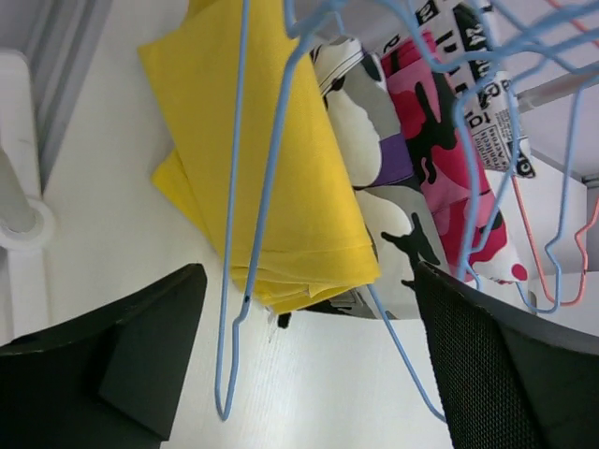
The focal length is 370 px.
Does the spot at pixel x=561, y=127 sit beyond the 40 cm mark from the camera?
yes
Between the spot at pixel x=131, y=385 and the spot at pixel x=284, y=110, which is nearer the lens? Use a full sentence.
Between the spot at pixel x=131, y=385 and the spot at pixel x=284, y=110, the nearer to the camera turns out to be the spot at pixel x=131, y=385.
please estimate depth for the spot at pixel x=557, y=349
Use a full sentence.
As far as I can tell, the spot at pixel x=557, y=349 is 6.5 cm from the camera.
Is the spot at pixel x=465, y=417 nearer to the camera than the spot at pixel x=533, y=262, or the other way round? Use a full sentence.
Of the spot at pixel x=533, y=262 and the spot at pixel x=465, y=417, the shallower in depth is the spot at pixel x=465, y=417.
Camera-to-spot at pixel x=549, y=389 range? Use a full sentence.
From the lens, the spot at pixel x=549, y=389 is about 6.5 cm away.
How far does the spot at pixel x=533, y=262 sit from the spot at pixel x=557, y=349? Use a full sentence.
In the real scene, the spot at pixel x=557, y=349 and the spot at pixel x=533, y=262 are separated by 86.3 cm, point to point.
